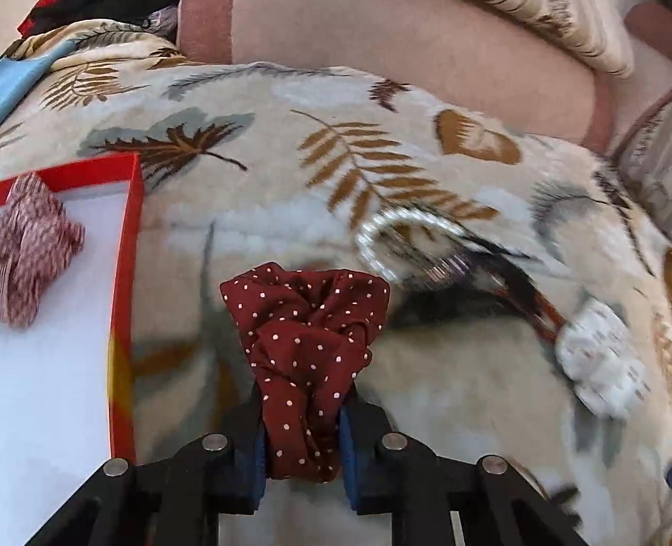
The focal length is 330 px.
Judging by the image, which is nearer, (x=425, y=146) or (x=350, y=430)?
(x=350, y=430)

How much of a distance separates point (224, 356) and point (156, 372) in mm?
32

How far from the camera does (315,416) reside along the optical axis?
0.090 metres

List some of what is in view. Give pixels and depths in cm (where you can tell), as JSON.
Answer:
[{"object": "leaf-patterned blanket", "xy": [254, 112], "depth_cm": 26.4}, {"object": "dark red polka-dot scrunchie", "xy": [307, 342], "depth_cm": 10.1}, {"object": "white scrunchie", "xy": [599, 358]}, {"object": "pearl hair clip", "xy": [401, 245], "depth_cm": 19.9}, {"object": "red-and-white checked scrunchie", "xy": [21, 245]}, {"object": "red-rimmed white box", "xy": [39, 390], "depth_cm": 9.3}]

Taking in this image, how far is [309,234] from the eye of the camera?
18.9 cm

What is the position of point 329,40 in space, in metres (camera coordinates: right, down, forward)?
(-0.001, -0.326, 0.378)

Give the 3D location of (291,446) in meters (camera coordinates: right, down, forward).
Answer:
(-0.011, 0.046, 0.078)

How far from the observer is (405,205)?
0.738ft

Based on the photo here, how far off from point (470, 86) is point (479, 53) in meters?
0.058

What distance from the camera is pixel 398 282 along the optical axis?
0.602 ft

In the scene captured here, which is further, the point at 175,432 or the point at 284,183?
the point at 284,183

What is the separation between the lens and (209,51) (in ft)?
1.236

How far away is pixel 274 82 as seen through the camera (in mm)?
319

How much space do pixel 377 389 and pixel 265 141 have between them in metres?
0.196

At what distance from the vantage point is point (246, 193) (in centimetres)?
19.6

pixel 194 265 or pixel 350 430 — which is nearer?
pixel 350 430

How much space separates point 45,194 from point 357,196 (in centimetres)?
19.8

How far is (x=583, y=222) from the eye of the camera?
0.952 feet
